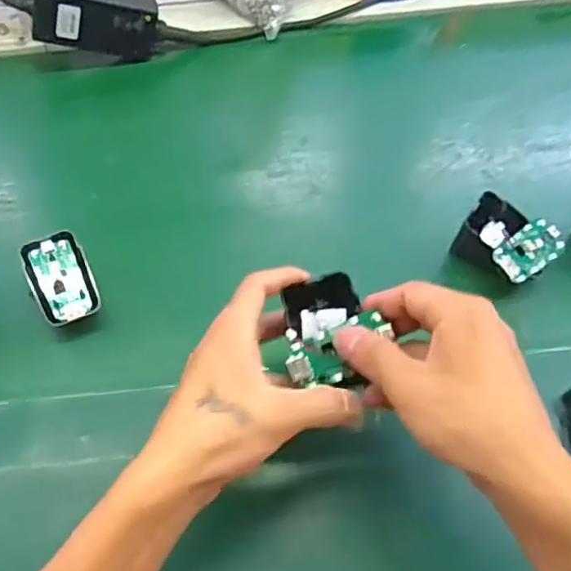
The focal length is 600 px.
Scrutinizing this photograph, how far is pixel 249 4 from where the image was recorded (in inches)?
25.86

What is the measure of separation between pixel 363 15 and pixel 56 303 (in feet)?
1.520

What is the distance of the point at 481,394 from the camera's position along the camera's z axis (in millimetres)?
293

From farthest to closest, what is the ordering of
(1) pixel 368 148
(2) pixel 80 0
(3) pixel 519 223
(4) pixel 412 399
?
(1) pixel 368 148, (2) pixel 80 0, (3) pixel 519 223, (4) pixel 412 399

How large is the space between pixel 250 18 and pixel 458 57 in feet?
0.703

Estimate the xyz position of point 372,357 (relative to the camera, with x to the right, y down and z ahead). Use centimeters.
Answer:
(4.4, 4.1, 32.7)

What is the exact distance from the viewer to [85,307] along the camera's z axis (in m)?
0.430

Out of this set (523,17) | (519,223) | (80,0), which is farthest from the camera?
(523,17)

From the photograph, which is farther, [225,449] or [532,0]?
[532,0]

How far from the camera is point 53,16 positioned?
1.878 ft

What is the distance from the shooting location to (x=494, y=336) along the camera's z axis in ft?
1.024

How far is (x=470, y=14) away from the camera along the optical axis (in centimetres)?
70.6

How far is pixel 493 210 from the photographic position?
49.5cm

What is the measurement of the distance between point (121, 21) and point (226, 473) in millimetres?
474

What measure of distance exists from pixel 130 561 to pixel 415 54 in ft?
1.948

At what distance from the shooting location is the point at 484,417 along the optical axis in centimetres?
28.6

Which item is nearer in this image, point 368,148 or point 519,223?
point 519,223

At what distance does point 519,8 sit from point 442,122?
0.567 feet

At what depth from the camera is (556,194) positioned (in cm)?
55.5

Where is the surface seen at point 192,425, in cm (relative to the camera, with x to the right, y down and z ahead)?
(-4.6, 6.9, 28.0)

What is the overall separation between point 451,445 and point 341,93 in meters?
0.466

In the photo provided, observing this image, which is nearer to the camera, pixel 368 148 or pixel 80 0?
pixel 80 0

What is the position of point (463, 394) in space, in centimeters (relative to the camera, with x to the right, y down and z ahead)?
(8.3, 5.4, 29.6)
